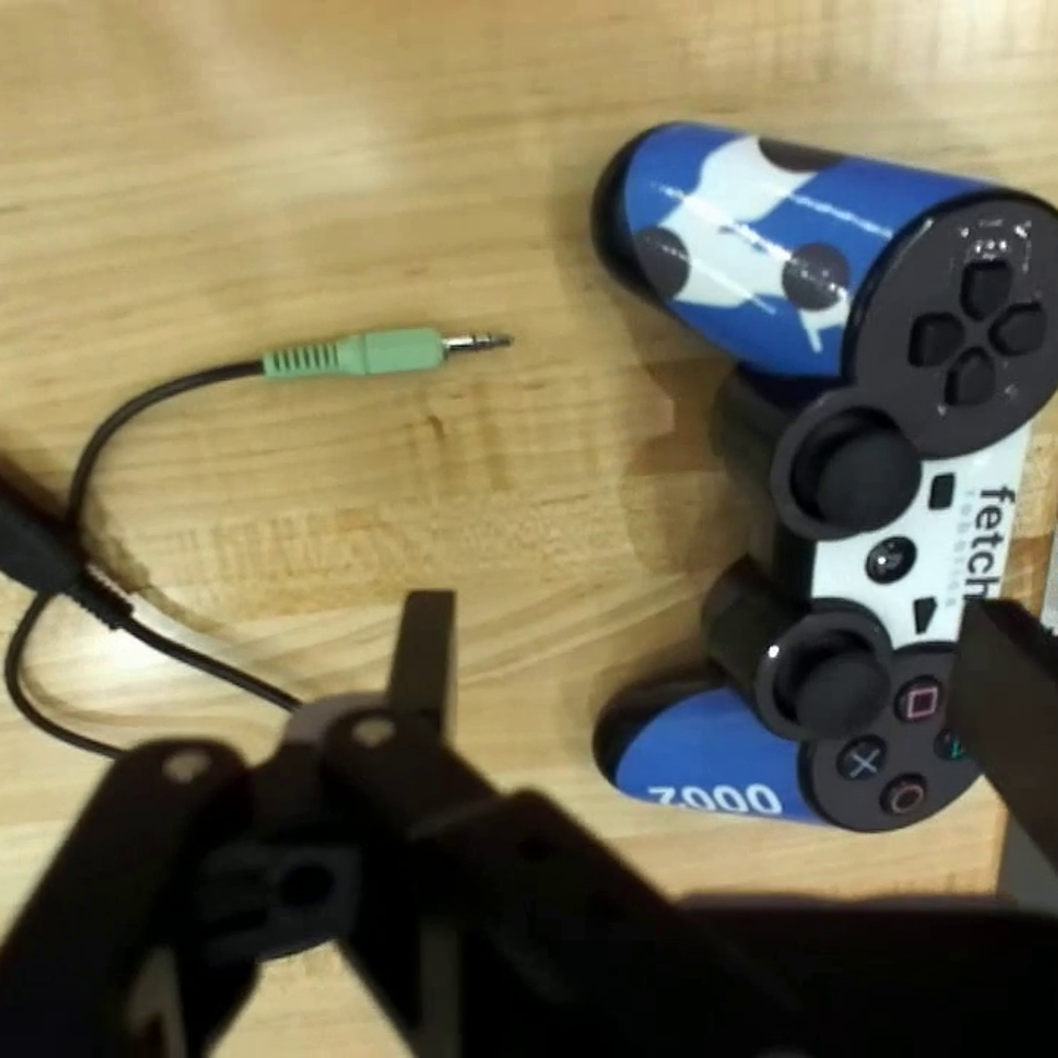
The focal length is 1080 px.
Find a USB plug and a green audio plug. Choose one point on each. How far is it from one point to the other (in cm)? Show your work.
USB plug: at (0, 529), depth ≈ 22.6 cm
Green audio plug: at (375, 351), depth ≈ 21.8 cm
Offset in the image plane ≈ 8.7 cm
Depth offset = 22.6 − 21.8 = 0.8 cm
Straight-line distance = √(offset in the image plane² + depth offset²) = √(8.7² + 0.8²) = 8.7 cm
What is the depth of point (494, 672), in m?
0.265
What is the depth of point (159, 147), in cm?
20.7
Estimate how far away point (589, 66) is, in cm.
20.5
